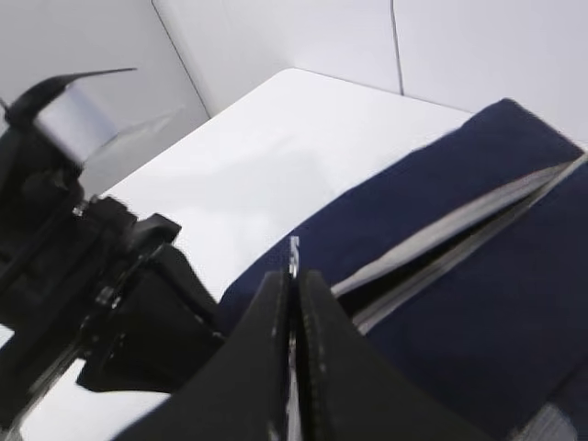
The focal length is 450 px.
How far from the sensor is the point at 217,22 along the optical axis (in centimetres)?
92.2

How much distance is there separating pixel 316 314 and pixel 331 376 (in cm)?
2.1

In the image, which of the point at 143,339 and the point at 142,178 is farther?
the point at 142,178

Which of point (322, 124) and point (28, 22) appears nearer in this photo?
point (322, 124)

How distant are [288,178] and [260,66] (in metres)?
0.402

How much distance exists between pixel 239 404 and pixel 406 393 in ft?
0.080

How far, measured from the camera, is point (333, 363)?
0.076 m

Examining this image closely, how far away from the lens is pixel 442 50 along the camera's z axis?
561 millimetres

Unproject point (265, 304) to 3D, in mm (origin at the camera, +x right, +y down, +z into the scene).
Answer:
(-6, 21, 96)

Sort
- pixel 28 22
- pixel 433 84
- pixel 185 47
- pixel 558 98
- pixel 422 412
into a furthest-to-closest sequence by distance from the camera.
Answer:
pixel 185 47, pixel 28 22, pixel 433 84, pixel 558 98, pixel 422 412

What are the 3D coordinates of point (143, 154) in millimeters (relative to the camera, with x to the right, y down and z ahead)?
(-397, -128, 1179)

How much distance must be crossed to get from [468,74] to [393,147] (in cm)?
12.3

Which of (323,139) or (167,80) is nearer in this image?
(323,139)

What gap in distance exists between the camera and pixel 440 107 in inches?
24.15

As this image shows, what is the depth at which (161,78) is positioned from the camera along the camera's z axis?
1137mm

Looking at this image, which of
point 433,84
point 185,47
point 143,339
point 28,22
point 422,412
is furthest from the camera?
point 185,47

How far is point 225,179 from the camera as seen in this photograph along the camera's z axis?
2.086 feet

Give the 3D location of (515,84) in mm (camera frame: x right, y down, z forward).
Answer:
(248, -135, 514)

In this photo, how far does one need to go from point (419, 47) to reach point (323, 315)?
562mm

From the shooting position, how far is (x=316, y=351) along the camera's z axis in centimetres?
8.0

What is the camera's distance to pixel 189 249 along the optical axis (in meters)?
0.548

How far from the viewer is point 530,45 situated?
0.472 metres

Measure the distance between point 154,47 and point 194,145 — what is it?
0.498m
